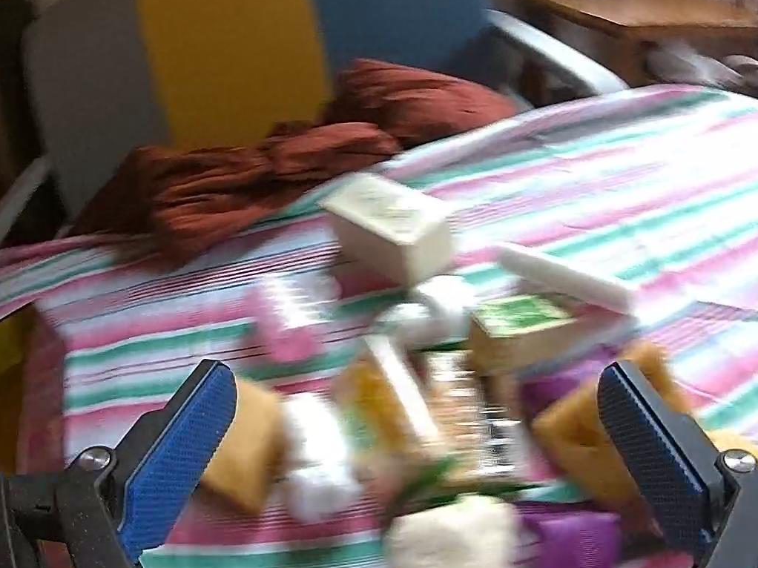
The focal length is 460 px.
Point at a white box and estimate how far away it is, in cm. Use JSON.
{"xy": [389, 224], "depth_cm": 33.0}
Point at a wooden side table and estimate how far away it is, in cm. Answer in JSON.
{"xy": [641, 16], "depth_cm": 81.7}
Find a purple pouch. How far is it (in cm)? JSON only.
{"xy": [575, 557], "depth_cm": 15.1}
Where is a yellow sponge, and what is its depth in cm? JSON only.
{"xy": [248, 454], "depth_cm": 21.1}
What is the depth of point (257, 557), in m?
0.190
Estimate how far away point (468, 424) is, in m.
0.228
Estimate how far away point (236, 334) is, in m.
0.325
